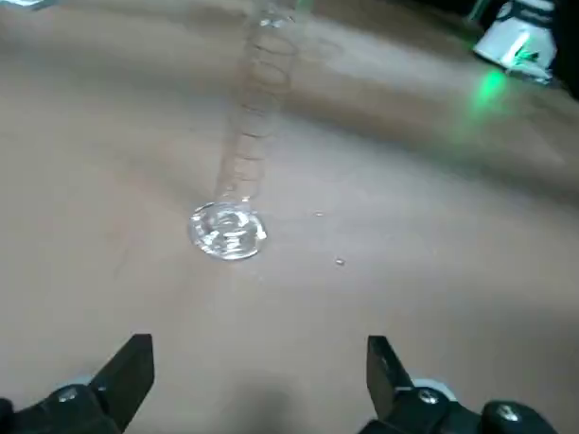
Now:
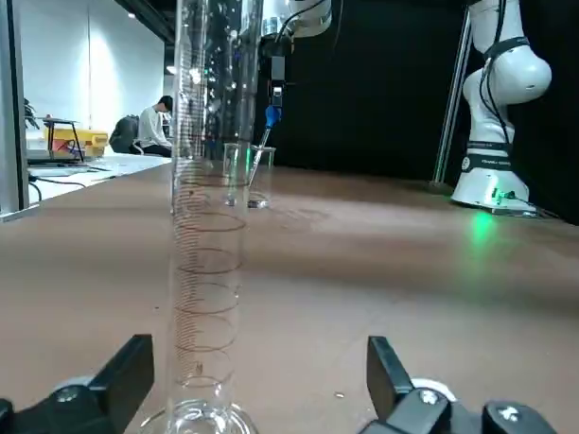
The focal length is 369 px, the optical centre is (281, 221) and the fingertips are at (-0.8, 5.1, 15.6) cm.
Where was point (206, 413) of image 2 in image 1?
[236, 212]
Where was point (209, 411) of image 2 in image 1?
[238, 211]
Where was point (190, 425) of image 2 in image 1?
[226, 216]
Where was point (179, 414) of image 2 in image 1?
[221, 208]
